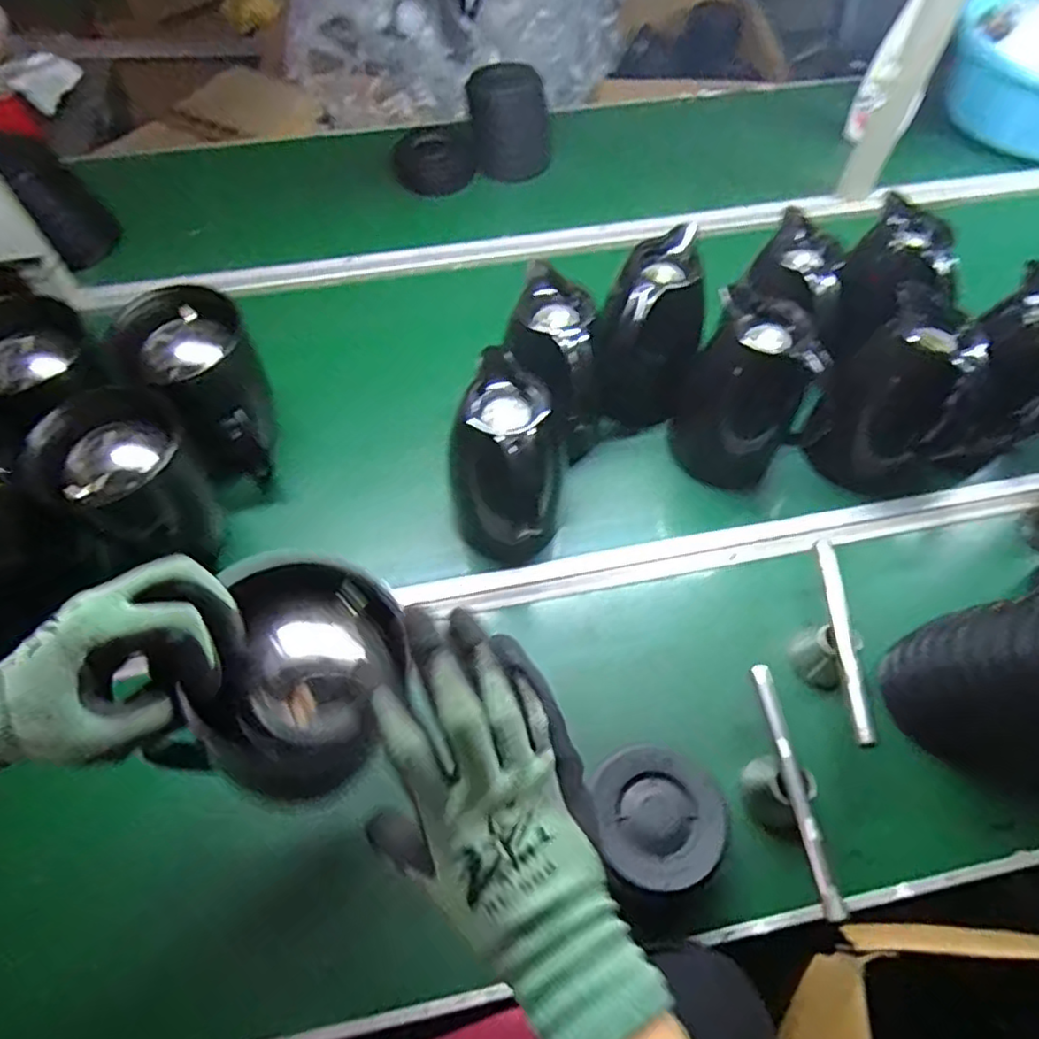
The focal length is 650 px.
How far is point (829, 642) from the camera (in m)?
0.632
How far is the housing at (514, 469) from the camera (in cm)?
69.3
